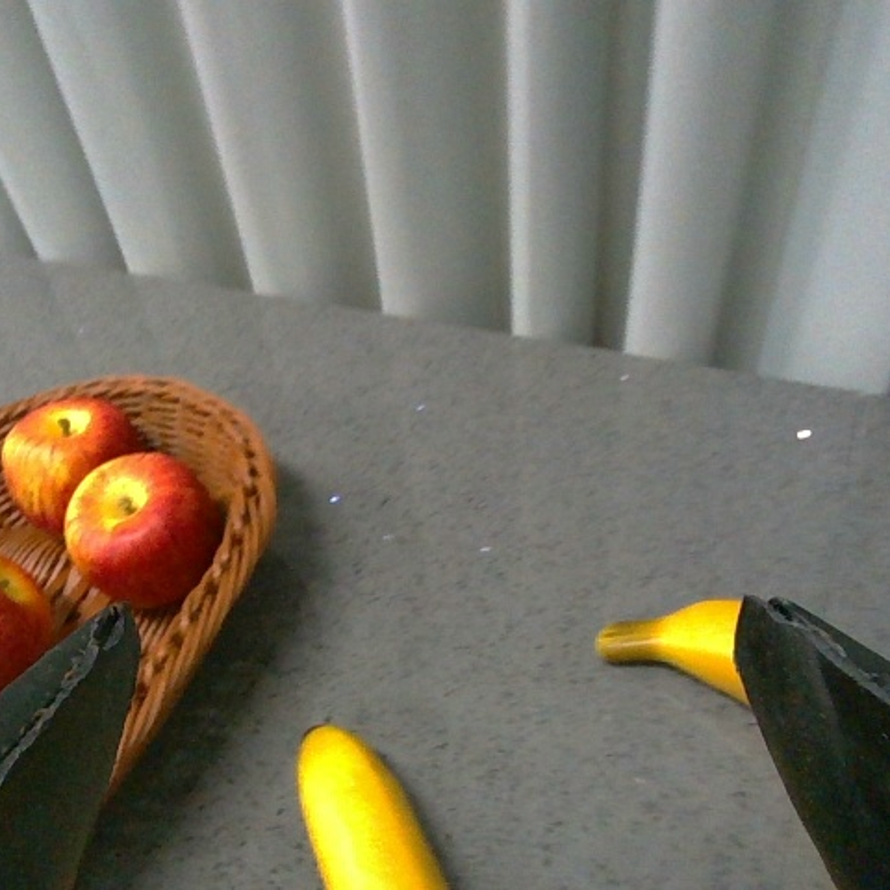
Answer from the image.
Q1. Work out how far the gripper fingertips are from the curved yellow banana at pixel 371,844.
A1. 180 millimetres away.

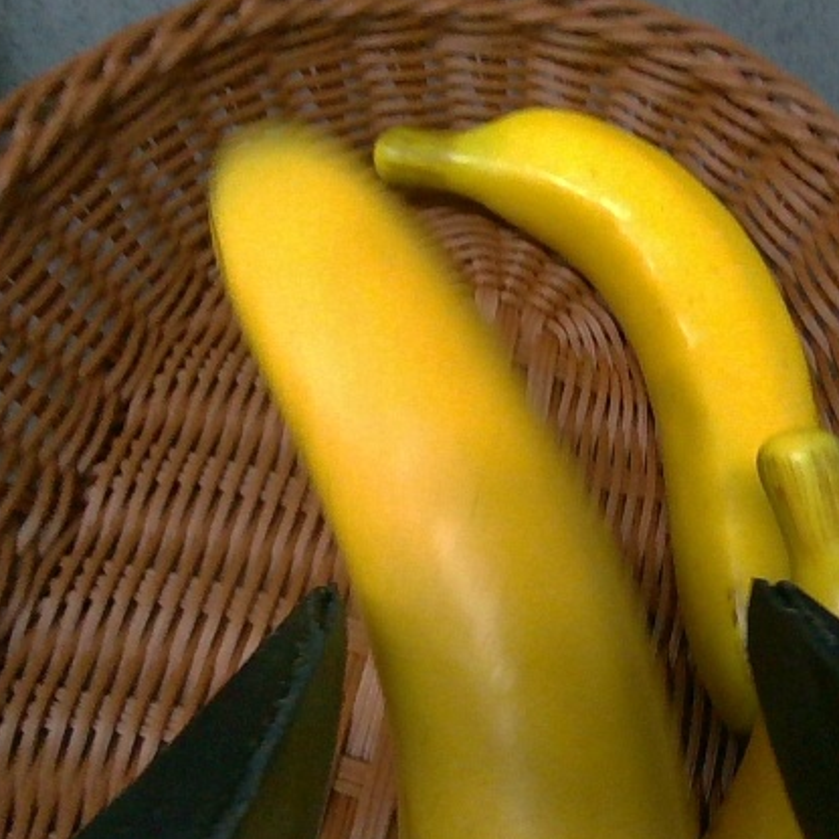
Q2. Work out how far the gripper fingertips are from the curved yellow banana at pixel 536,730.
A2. 25 millimetres away.

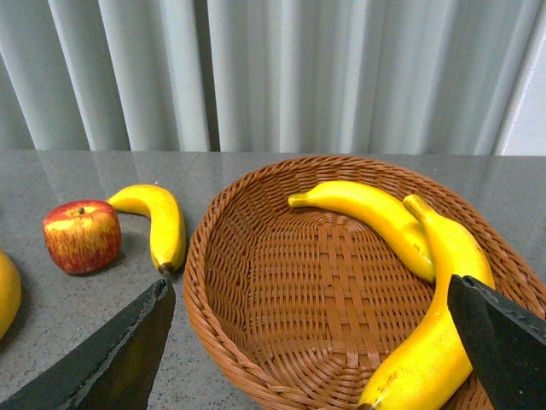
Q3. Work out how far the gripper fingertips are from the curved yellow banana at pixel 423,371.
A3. 138 millimetres away.

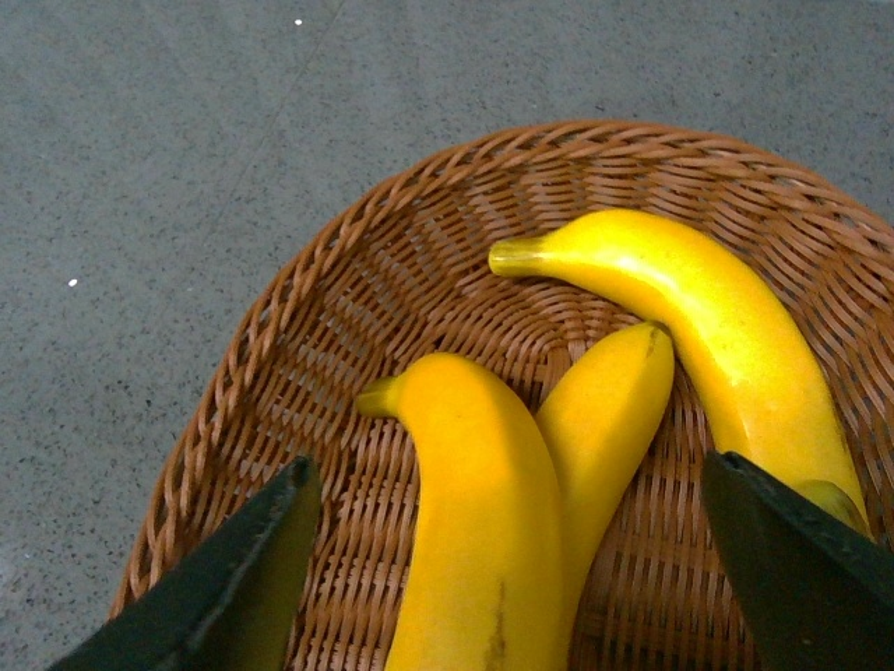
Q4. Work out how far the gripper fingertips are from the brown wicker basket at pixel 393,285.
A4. 157 millimetres away.

